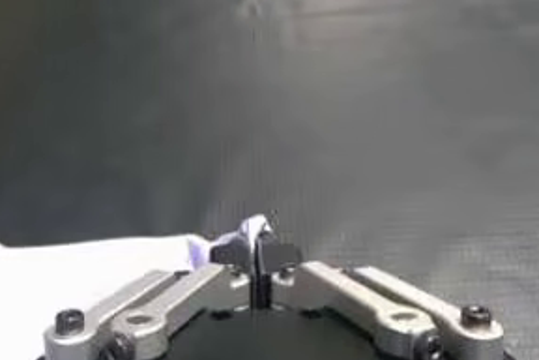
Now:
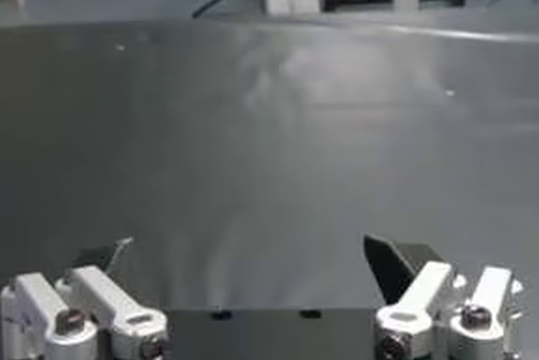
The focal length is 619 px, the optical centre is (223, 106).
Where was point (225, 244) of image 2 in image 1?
[224, 185]
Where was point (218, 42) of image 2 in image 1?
out of view
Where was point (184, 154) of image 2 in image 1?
[166, 78]
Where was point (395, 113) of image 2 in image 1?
[416, 14]
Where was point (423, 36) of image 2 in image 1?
out of view
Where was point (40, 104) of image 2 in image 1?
out of view
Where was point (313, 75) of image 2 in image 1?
out of view
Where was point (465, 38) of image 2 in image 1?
out of view
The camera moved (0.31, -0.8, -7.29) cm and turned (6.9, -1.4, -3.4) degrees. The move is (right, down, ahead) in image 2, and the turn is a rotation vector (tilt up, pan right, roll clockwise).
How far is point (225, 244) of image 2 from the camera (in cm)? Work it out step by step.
Same point in image 1: (224, 185)
Lens distortion: small
Without the rotation = (224, 185) rotated by (-6.9, 1.4, 3.4) degrees = (232, 263)
Shift in y = 263 - 244 = 19 px
Pixels from centre = 263 - 106 = 157 px
Depth = (focal length × move down - pixels from centre × move ahead) / shift = (619 × (-0.8) - 157 × (-7.29)) / 19 = (-495.2 - (-1144.53)) / 19 = 649.33 / 19 = 34.2 cm
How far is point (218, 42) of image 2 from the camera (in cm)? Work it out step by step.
Same point in image 1: out of view, so can't triangulate
Estimated depth ≈ 55.6 cm
